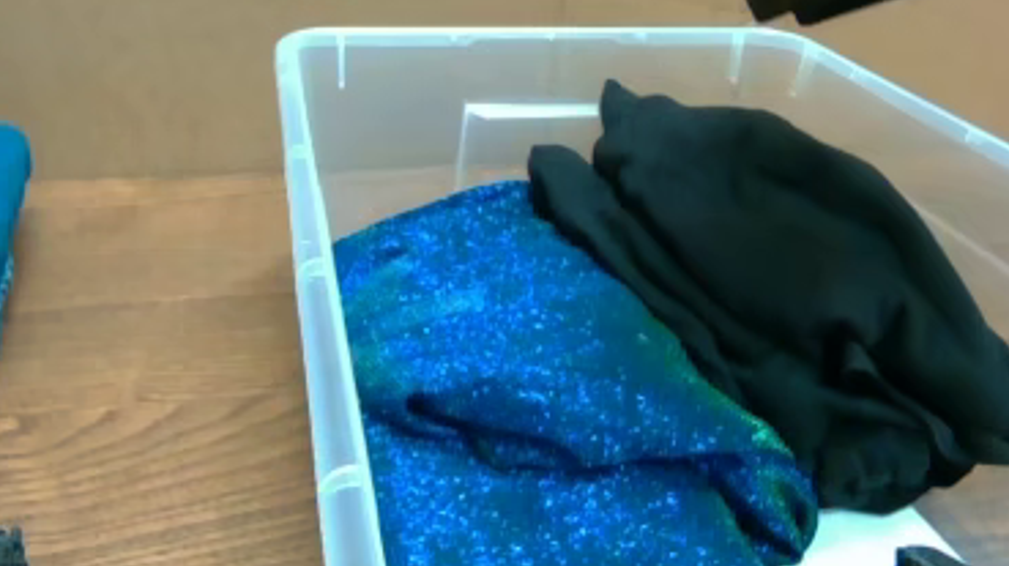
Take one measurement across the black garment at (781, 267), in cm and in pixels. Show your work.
Physical size ~ 22.6 cm
Edges: (604, 86), (974, 463)
Apparent size = sqrt((974 - 604)**2 + (463 - 86)**2) = 528 px
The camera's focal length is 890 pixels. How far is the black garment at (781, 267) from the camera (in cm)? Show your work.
Distance = focal length * physical size / apparent size = 890 * 22.6 / 528 = 38.1 cm
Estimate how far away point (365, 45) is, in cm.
42.0
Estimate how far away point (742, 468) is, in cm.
28.5
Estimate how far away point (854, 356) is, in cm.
30.4
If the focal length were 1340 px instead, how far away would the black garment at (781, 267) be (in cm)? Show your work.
Distance = focal length * physical size / apparent size = 1340 * 22.6 / 528 = 57.4 cm
